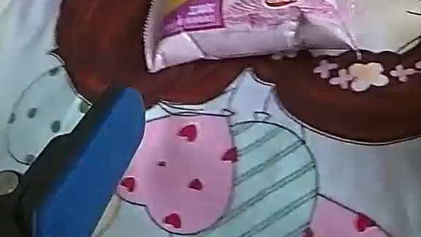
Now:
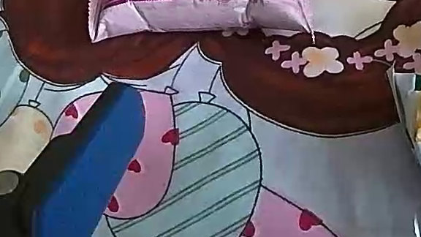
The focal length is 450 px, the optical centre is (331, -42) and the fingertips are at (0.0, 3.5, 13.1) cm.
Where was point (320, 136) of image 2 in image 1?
[370, 144]
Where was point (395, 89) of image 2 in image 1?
out of view
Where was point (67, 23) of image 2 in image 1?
[123, 55]
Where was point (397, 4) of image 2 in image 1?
out of view
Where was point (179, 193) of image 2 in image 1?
[240, 206]
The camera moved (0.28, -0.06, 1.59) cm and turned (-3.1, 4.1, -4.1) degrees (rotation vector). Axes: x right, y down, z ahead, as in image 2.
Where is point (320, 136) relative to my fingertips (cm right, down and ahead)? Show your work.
Same point in image 1: (370, 144)
Lens distortion: too large to triangulate
Depth by eye ~ 16.7 cm
Right of the camera ~ -0.4 cm
Down from the camera ~ 6.9 cm
Offset = (right, down, depth) - fingertips = (-0.4, 6.9, 16.7) - (0.0, 3.5, 13.1) = (-0.4, 3.4, 3.6) cm
Between the fingers? no
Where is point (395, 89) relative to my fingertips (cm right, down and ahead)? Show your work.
Same point in image 1: out of view, so can't triangulate
Depth by eye ~ 16.0 cm
Right of the camera ~ 2.4 cm
Down from the camera ~ 4.8 cm
Offset = (right, down, depth) - fingertips = (2.4, 4.8, 16.0) - (0.0, 3.5, 13.1) = (2.4, 1.3, 2.9) cm
Between the fingers? no
